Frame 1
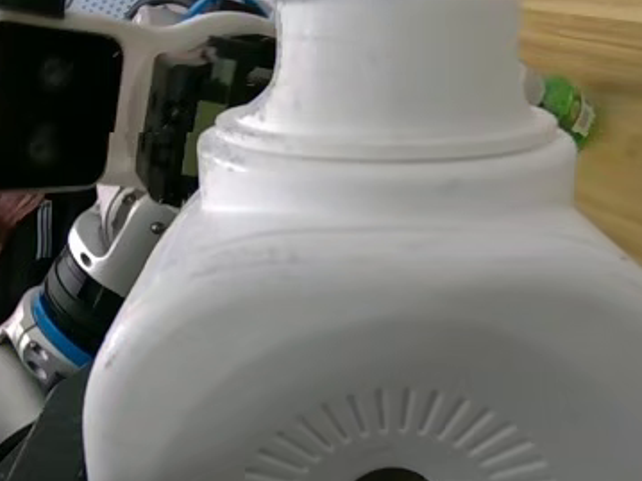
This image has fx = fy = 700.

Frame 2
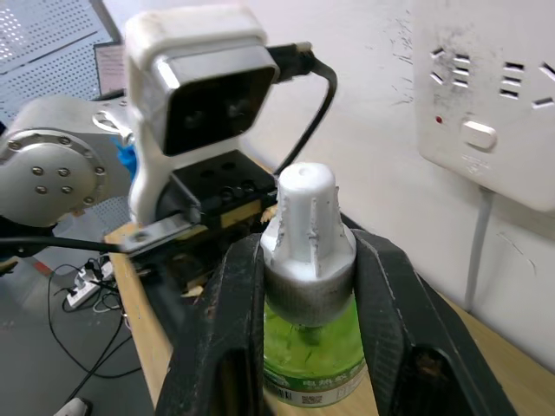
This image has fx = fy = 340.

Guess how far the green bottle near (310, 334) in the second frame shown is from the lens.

3.8 in

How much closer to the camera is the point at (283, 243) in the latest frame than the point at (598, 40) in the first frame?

14.5 in

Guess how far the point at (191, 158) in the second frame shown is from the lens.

5.6 in

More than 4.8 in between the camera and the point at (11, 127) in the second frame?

Yes

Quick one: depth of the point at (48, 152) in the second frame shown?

6.7 in

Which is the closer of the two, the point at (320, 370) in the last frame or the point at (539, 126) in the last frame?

The point at (320, 370) in the last frame

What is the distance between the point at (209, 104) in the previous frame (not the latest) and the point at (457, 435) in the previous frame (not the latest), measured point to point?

5.7 in

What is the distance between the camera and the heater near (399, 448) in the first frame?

2.4 in

